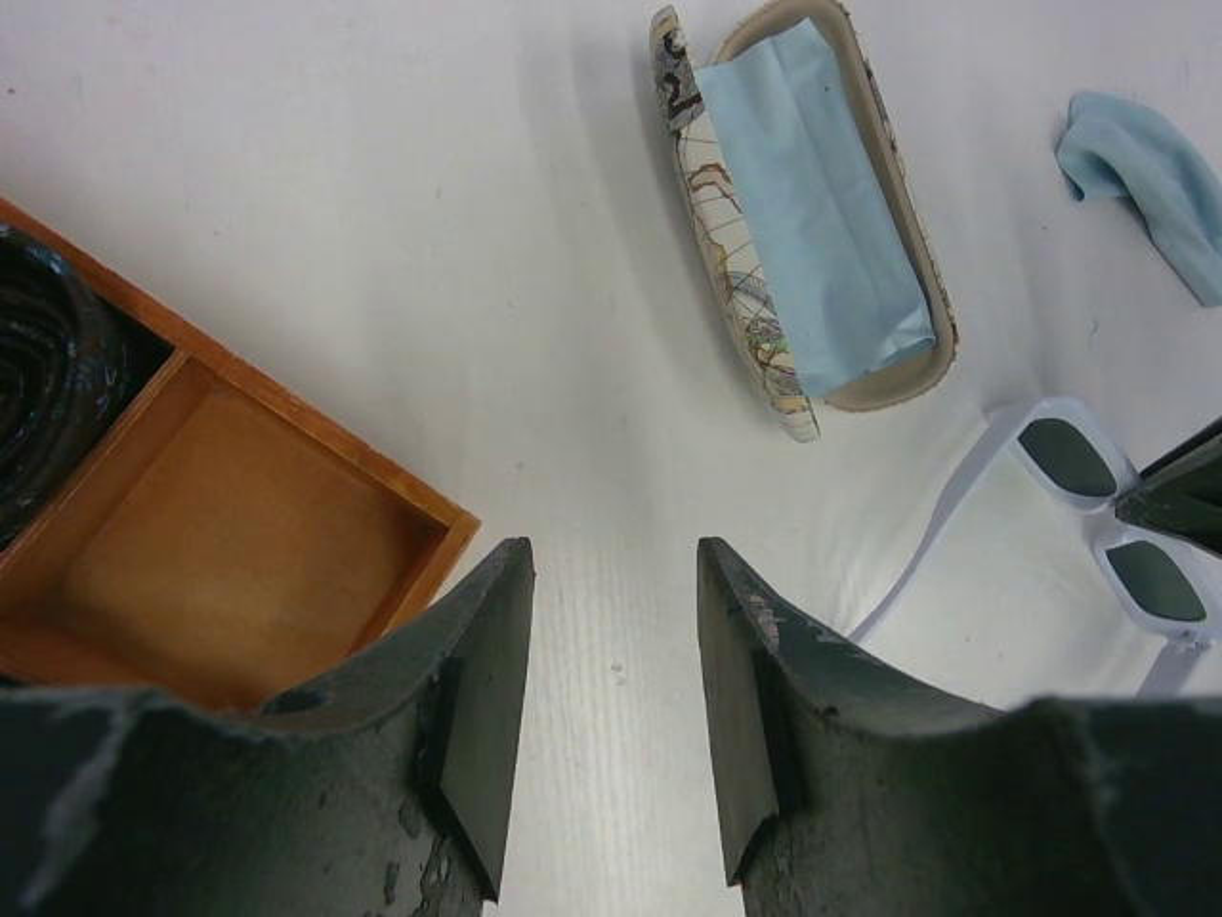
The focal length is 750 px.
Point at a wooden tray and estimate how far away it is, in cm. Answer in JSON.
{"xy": [231, 543], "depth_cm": 22.9}
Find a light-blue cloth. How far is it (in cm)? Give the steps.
Position in the image: (837, 272)
Endpoints: (754, 46), (873, 369)
Apparent size = √((873 - 754)² + (369 - 46)²) = 344 px
Real size ≈ 13.2 cm
Depth = focal length × real size / apparent size = 750 × 13.2 / 344 = 28.8 cm
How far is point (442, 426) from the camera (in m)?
0.256
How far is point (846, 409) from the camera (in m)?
0.297
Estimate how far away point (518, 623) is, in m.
0.125
